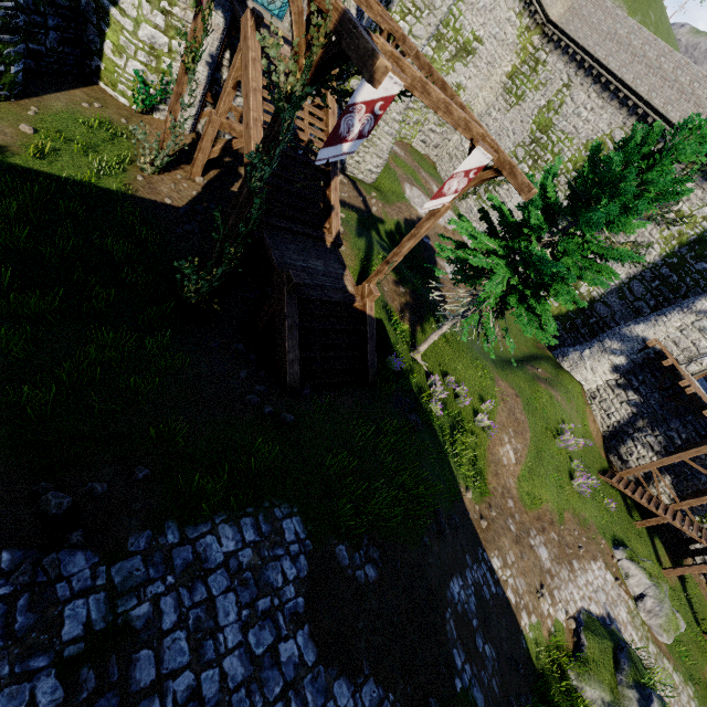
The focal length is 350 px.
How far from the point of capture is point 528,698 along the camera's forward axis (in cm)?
912

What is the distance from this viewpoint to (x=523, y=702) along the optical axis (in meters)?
8.77

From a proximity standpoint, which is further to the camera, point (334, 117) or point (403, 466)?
point (334, 117)

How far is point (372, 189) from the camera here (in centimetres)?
2269

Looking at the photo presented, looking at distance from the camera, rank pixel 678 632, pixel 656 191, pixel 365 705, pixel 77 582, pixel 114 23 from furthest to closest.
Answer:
pixel 678 632 → pixel 114 23 → pixel 656 191 → pixel 365 705 → pixel 77 582

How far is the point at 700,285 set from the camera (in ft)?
74.3

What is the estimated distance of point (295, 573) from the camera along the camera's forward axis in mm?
5371

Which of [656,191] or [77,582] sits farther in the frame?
[656,191]

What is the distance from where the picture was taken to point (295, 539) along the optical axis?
572 cm

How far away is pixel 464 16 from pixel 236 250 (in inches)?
1205

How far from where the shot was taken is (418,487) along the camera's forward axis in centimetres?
883

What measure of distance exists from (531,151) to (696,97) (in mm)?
10081

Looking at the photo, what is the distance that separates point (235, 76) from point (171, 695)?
14.7 metres

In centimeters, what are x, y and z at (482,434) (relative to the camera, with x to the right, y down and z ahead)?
(550, 347, 1512)

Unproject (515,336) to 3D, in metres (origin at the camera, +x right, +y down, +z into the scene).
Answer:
(11.85, -1.25, 25.88)

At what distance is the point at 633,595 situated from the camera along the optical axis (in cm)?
1631

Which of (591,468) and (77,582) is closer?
(77,582)

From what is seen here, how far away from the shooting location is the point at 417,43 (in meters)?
18.9

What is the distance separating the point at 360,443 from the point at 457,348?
34.2 feet

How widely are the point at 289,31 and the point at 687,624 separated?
1276 inches

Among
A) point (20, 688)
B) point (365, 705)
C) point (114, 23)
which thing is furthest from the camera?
point (114, 23)

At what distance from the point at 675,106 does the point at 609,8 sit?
9555 mm

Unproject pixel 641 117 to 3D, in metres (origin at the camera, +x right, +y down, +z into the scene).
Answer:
(20.12, -16.49, 24.72)
